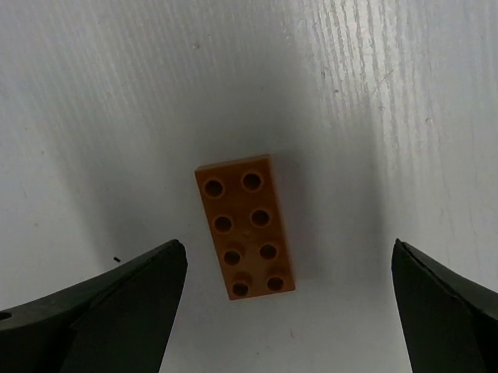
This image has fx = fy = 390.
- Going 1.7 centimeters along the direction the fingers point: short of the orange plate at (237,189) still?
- yes
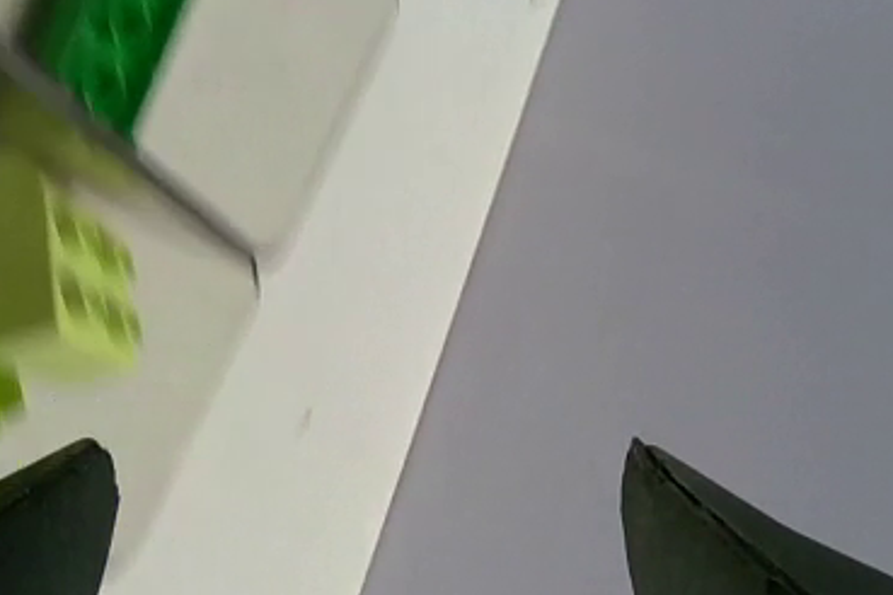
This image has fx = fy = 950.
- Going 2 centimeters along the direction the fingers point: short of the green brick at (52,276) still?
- yes
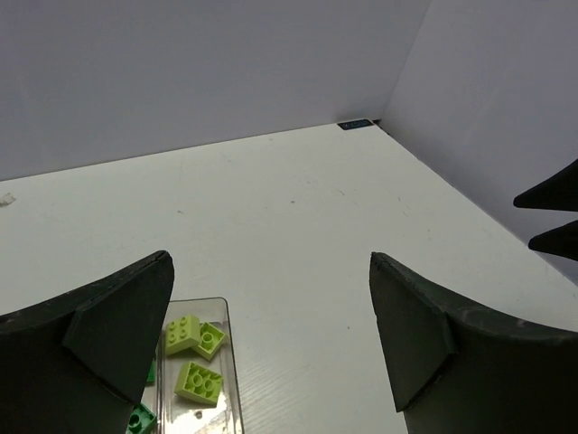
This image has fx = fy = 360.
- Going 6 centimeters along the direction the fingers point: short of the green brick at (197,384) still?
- no
